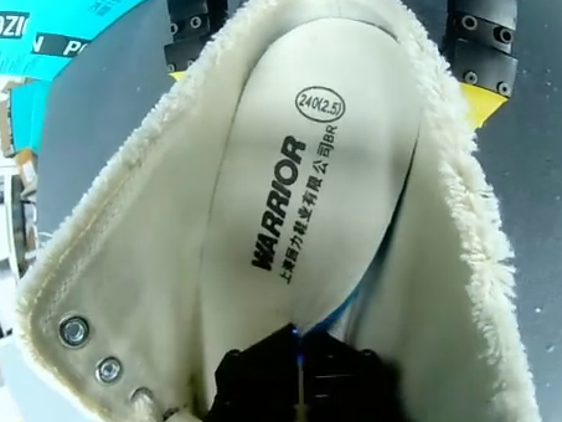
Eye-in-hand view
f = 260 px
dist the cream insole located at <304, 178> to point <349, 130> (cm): 2
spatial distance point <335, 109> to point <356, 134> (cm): 1
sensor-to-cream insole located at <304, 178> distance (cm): 9
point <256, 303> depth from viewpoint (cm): 9
